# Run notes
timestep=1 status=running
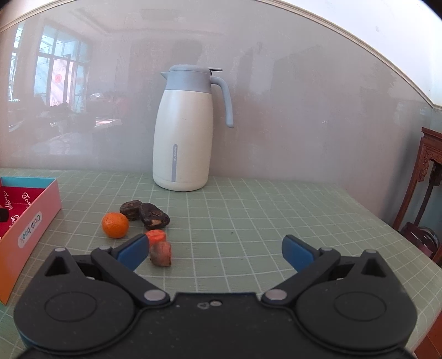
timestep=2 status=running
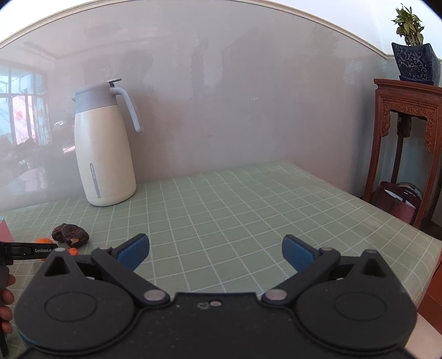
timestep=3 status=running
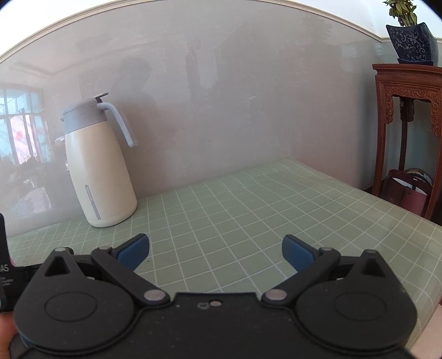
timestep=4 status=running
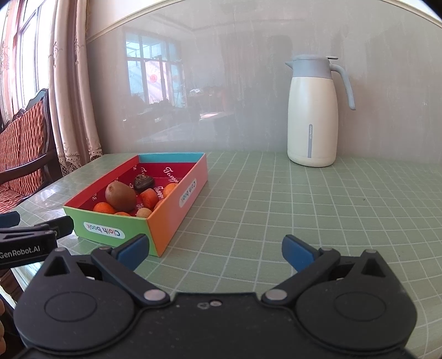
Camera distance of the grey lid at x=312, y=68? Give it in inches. ~14.1 inches
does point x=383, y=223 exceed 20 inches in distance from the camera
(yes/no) no
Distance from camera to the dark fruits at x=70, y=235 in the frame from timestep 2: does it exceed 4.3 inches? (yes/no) yes
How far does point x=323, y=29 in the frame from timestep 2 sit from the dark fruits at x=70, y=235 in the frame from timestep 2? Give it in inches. ~37.9 inches
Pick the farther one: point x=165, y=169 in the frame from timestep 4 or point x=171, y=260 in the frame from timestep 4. point x=165, y=169 in the frame from timestep 4
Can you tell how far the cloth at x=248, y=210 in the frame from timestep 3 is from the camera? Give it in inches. ~14.5 inches
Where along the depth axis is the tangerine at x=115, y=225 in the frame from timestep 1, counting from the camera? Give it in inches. ~9.7 inches
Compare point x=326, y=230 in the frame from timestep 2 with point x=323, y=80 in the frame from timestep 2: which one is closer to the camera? point x=326, y=230 in the frame from timestep 2
